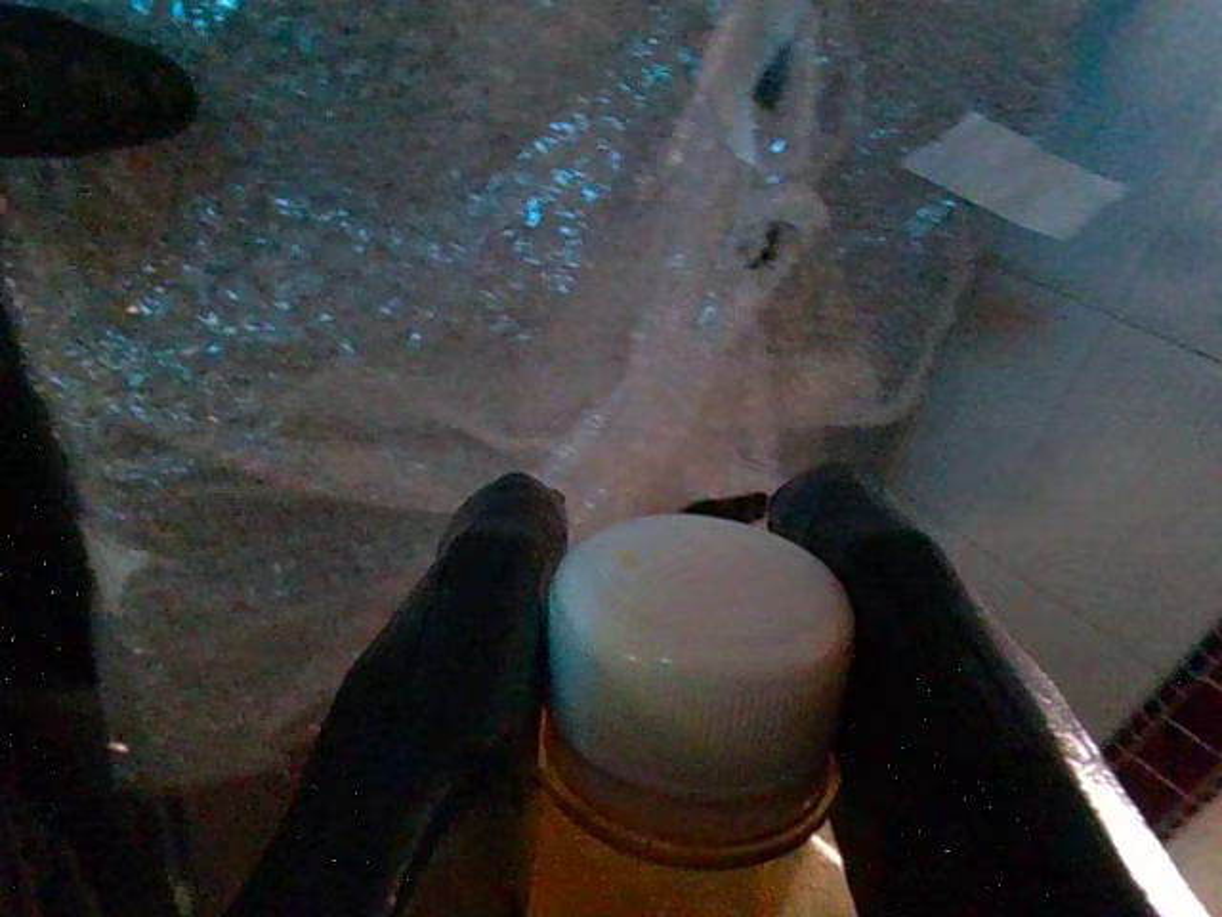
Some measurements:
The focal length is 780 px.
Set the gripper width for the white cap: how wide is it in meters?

approximately 0.025 m

